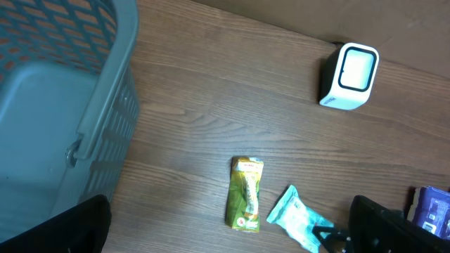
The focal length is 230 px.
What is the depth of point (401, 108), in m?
0.557
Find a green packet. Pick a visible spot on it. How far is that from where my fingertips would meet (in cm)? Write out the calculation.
Where the fingertips would meet: at (224, 208), depth ~ 9.5 cm
Green packet: at (291, 214), depth ~ 45.2 cm
Forward = object depth - fingertip depth = 45.2 - 9.5 = 35.7 cm
Right of the fingertips ~ 13.0 cm
Down from the fingertips ~ 14.0 cm
Straight-line distance = sqrt(forward**2 + right**2 + down**2) = sqrt(35.7**2 + 13.0**2 + 14.0**2) = 40.5 cm
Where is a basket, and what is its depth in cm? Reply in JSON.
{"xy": [69, 102], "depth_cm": 42.8}
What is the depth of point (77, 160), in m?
0.177
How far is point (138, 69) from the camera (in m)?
0.470
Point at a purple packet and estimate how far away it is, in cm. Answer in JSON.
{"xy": [429, 214], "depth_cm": 46.3}
